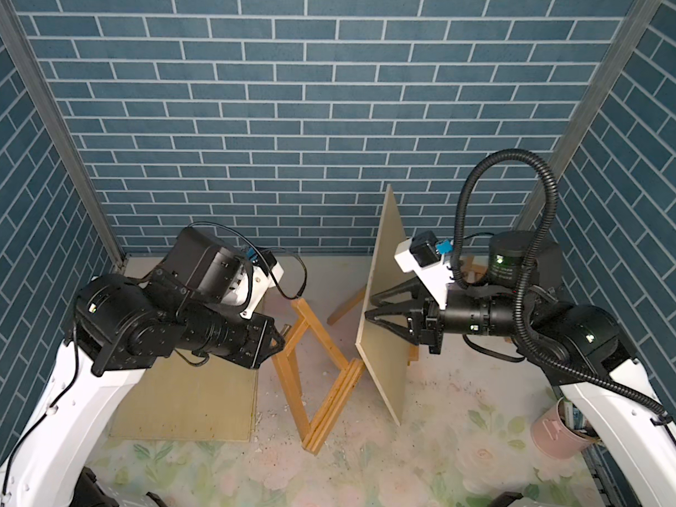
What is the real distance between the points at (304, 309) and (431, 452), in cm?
49.2
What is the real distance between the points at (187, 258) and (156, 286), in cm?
4.5
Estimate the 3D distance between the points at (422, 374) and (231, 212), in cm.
66.3
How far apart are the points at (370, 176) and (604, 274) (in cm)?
56.7
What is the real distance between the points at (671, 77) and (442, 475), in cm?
85.3
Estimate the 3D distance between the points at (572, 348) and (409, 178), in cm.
74.7
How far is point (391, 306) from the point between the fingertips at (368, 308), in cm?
5.0
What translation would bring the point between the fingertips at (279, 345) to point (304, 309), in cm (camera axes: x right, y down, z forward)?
3.7, -5.1, 3.4
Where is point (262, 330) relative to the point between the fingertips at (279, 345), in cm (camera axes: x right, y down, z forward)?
-1.5, -3.2, -10.4
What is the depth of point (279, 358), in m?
0.583
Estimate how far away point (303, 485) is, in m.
0.824
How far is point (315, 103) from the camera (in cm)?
91.5
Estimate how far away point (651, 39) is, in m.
0.771
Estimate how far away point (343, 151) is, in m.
1.003
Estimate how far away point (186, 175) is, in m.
1.056
